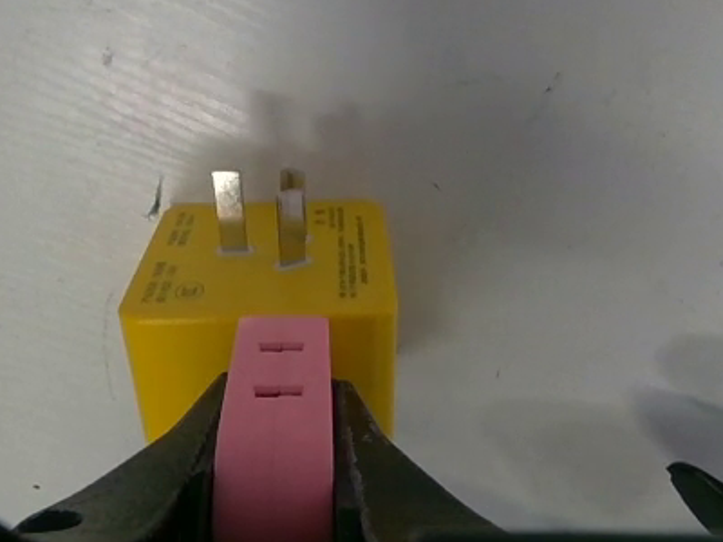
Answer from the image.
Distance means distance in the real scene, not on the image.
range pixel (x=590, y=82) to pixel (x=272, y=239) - 0.089 m
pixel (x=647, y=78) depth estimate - 0.184 m
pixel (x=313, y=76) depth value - 0.180 m
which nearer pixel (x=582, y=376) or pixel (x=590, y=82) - pixel (x=590, y=82)
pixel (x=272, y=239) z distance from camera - 0.173 m
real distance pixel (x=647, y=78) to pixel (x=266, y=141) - 0.098 m
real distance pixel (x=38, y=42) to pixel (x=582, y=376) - 0.184 m
